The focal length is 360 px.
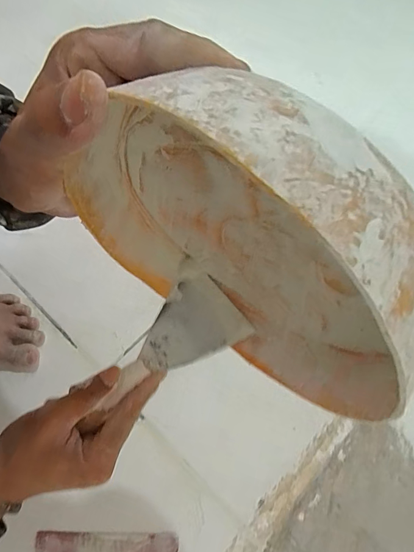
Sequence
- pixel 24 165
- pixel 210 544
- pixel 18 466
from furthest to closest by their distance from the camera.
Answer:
pixel 210 544 > pixel 18 466 > pixel 24 165

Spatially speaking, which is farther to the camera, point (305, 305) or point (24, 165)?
point (305, 305)

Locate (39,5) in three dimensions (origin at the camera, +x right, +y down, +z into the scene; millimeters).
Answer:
(-391, -615, 822)

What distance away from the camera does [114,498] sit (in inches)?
17.39

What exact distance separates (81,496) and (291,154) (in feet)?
1.61

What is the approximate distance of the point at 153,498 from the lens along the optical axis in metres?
0.45

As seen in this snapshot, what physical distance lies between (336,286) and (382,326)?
3.29 inches

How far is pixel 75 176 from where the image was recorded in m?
0.18

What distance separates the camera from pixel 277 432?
0.51 meters

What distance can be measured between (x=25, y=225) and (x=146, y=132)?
0.12 meters

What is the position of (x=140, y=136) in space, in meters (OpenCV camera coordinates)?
(-0.037, -0.073, 0.195)

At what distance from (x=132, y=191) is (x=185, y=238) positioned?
2.06 inches

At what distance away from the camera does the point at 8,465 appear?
233mm

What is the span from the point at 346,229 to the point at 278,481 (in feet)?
1.56

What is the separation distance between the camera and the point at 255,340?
0.931 ft

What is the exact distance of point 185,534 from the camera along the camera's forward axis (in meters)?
0.44

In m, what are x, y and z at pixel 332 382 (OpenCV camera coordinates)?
(0.073, 0.065, 0.227)

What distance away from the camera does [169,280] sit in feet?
0.96

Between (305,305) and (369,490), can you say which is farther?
(369,490)

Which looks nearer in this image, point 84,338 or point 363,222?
point 363,222

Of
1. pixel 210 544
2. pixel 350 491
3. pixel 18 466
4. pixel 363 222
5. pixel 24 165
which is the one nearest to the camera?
pixel 363 222

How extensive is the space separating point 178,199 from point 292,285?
0.09 meters

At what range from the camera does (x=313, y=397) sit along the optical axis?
232 mm
